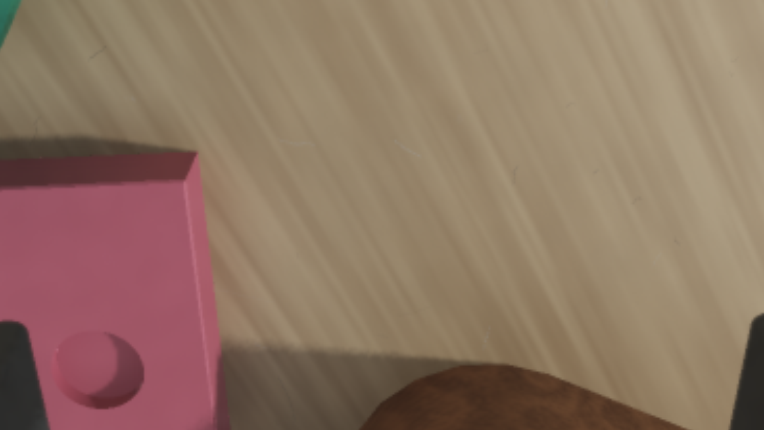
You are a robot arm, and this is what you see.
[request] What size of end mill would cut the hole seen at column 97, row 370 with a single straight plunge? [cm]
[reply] 2 cm
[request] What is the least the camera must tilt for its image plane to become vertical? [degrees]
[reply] 64°
